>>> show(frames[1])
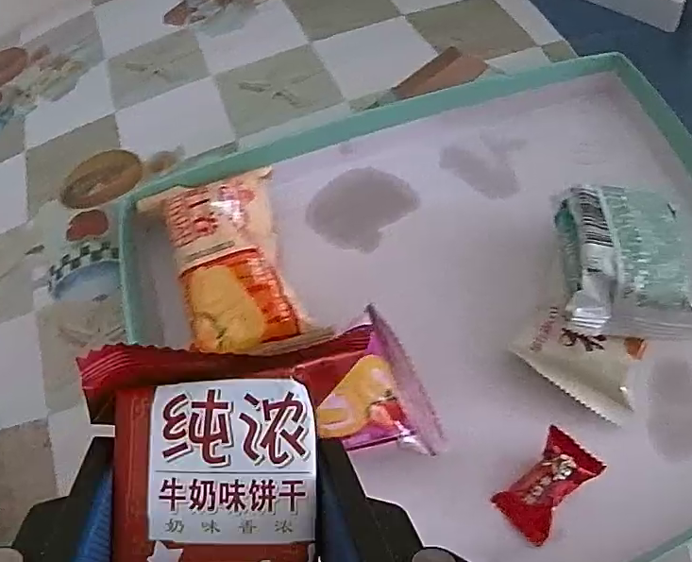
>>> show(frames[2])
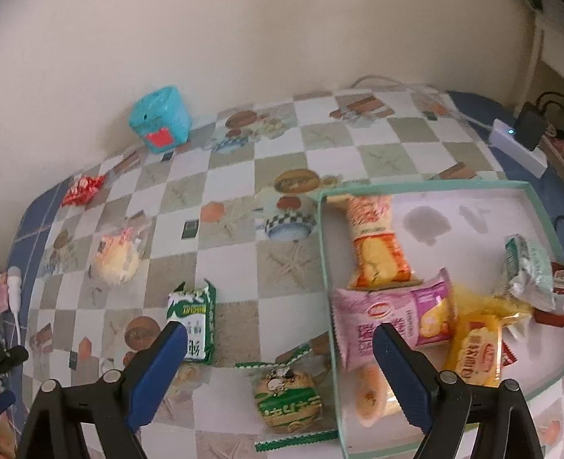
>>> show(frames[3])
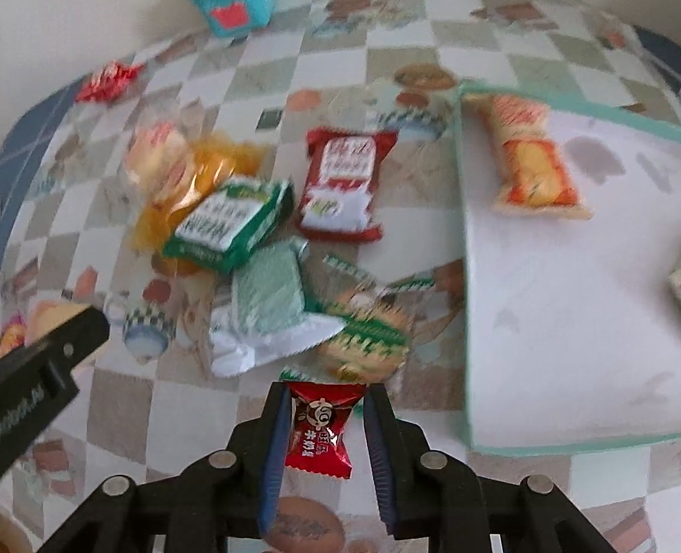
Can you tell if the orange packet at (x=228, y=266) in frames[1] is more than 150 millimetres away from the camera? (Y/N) Y
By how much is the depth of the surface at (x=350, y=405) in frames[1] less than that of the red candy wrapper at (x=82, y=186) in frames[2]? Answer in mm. 125 millimetres
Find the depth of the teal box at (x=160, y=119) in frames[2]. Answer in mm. Around 321 millimetres
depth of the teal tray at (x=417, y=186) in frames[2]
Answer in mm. Around 232 millimetres
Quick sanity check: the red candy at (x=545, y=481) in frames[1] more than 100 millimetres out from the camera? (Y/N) Y
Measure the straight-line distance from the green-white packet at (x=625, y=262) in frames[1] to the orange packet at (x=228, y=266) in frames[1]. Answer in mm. Around 162 millimetres
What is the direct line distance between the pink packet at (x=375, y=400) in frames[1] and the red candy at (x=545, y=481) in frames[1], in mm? Around 76 millimetres
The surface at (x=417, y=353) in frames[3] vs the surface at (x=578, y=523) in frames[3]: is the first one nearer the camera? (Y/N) N
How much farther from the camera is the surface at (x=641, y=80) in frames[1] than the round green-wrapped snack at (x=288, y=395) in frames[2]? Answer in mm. 124 millimetres
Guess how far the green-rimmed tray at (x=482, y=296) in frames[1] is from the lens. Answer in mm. Around 263 millimetres
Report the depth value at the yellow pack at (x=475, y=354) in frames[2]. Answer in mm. Around 119 millimetres
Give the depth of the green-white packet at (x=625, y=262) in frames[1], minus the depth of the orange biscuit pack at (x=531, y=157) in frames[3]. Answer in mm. 37 millimetres
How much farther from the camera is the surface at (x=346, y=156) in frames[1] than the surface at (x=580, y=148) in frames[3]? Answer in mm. 83 millimetres
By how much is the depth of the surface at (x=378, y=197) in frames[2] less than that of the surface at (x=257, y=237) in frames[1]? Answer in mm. 45 millimetres
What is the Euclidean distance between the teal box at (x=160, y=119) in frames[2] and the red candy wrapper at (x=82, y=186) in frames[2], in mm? Around 187 millimetres
